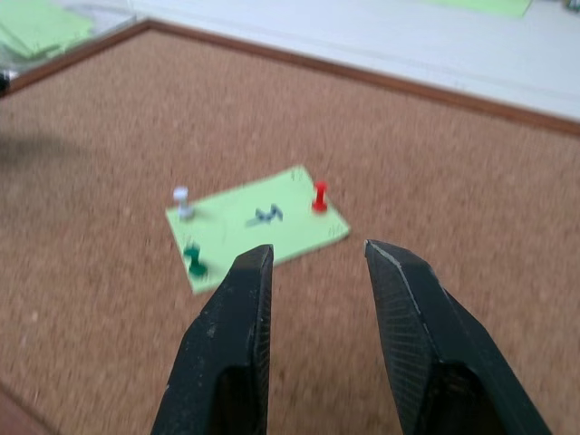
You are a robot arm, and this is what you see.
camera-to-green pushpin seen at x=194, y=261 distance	15.3 cm
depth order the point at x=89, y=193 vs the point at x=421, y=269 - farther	the point at x=89, y=193
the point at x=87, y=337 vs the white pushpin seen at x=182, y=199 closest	the point at x=87, y=337
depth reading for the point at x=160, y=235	16.7 cm
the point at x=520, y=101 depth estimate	26.1 cm
